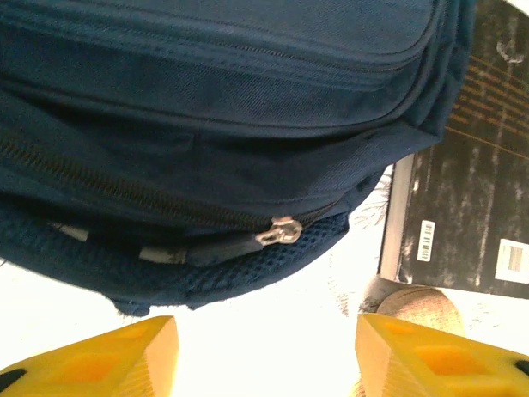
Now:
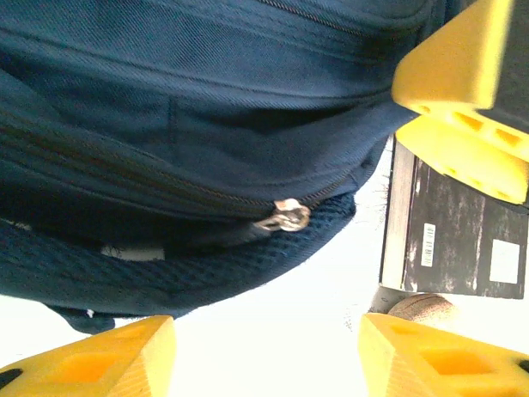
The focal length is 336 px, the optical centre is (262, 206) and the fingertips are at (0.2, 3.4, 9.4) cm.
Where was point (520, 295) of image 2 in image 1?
out of view
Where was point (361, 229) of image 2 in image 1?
[360, 224]
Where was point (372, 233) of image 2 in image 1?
[372, 228]
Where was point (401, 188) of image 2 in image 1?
[400, 187]
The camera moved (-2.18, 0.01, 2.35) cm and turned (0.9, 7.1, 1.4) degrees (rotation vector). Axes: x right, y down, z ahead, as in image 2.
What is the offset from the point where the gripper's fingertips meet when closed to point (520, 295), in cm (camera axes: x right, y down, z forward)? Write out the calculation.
In image 1: out of view, so can't triangulate
Depth ~ 25.7 cm
Right of the camera ~ 20.1 cm
Down from the camera ~ 6.9 cm
Offset = (right, down, depth) - fingertips = (20.1, 6.9, 25.7) - (0.2, 3.4, 9.4) = (19.9, 3.5, 16.3) cm
Between the fingers? no
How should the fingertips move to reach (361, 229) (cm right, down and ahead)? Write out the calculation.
In image 1: (360, 224)
Lens distortion: small
Corrected for the turn = (360, 224) rotated by (-0.9, -7.1, -1.4) degrees = (317, 227)
Parallax in x = 317 - 361 = -44 px
Pixels from centre = 317 - 262 = 55 px
Depth = (focal length * move right - pixels from centre * move ahead) / parallax = (336 * (-2.18) - 55 * 2.35) / (-44) = (-732.48 - 129.25) / (-44) = -861.73 / (-44) = 19.6 cm
Right of the camera = (x - centre x) * depth / focal length = (361 - 262) * 19.6 / 336 = 5.8 cm
Down from the camera = (y - centre y) * depth / focal length = (229 - 206) * 19.6 / 336 = 1.3 cm
Offset = (right, down, depth) - fingertips = (5.8, 1.3, 19.6) - (0.2, 3.4, 9.4) = (5.6, -2.1, 10.2) cm
Between the fingers? no
